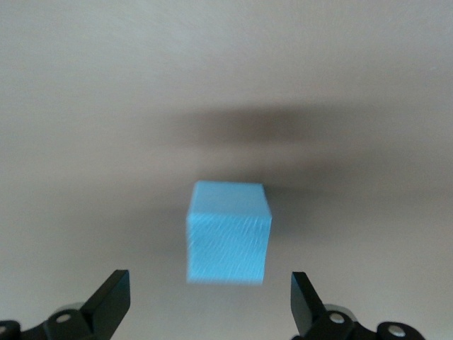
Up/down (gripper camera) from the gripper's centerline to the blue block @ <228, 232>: up
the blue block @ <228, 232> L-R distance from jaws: 0.010 m to the right
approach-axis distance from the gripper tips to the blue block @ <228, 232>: 0.049 m
